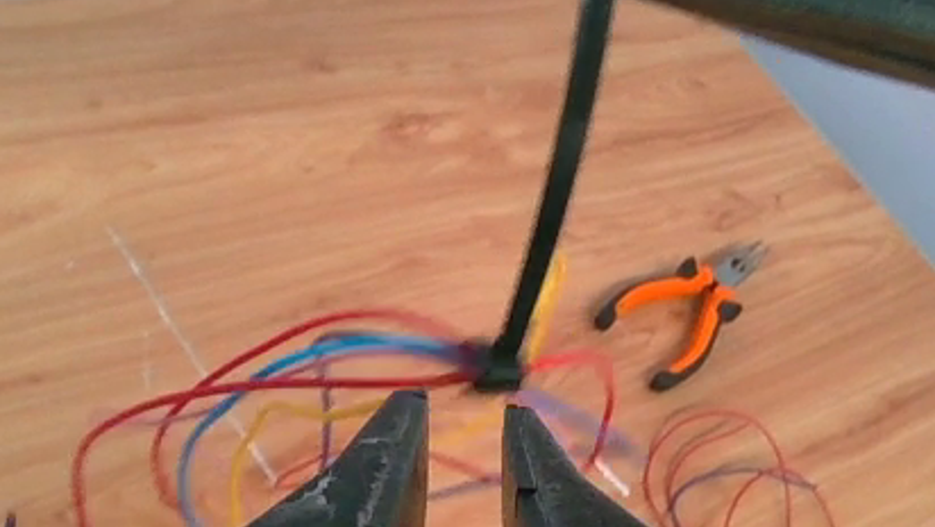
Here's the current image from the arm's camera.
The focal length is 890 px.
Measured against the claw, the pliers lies right.
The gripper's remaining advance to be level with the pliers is 0.291m.
